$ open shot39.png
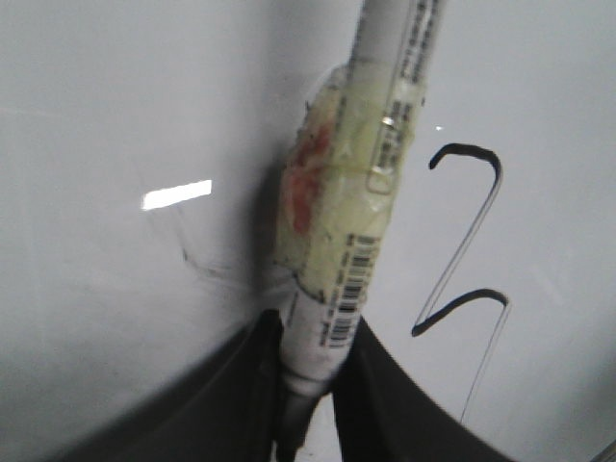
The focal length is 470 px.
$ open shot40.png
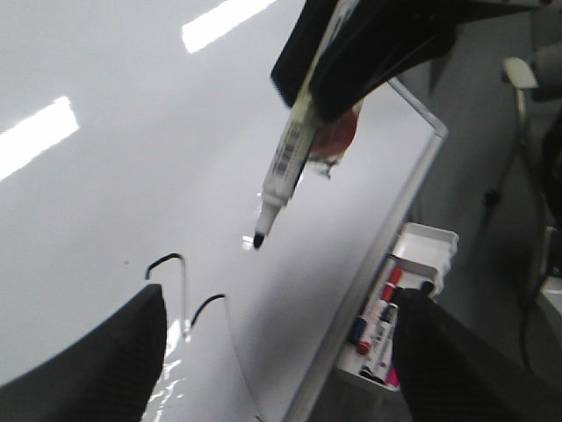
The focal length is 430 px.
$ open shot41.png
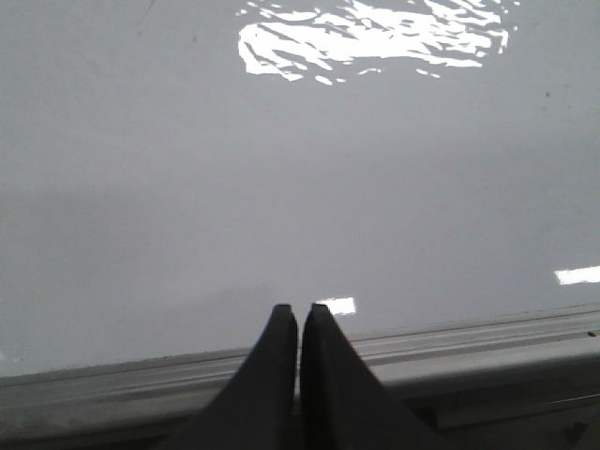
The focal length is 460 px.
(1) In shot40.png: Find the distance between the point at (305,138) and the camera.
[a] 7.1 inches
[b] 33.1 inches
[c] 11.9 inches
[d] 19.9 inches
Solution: a
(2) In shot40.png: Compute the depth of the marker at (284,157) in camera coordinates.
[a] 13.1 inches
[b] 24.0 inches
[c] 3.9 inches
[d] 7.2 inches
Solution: d
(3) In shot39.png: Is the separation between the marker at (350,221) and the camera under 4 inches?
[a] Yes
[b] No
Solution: a
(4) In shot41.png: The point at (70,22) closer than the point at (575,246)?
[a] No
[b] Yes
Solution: b
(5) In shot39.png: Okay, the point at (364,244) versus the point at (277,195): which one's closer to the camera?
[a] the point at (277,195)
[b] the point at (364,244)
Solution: b
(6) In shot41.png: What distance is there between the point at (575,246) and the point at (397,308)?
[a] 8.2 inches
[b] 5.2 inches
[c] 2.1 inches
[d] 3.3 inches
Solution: d
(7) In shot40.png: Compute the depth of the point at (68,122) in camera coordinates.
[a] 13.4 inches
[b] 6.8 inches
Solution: a
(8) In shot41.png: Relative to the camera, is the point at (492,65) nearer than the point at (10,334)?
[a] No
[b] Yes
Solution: a
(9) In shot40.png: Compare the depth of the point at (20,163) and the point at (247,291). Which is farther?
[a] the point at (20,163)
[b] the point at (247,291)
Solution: b
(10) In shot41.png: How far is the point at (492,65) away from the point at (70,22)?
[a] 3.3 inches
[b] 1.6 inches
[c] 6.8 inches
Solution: c
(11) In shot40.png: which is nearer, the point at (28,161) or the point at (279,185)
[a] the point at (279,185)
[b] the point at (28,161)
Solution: a
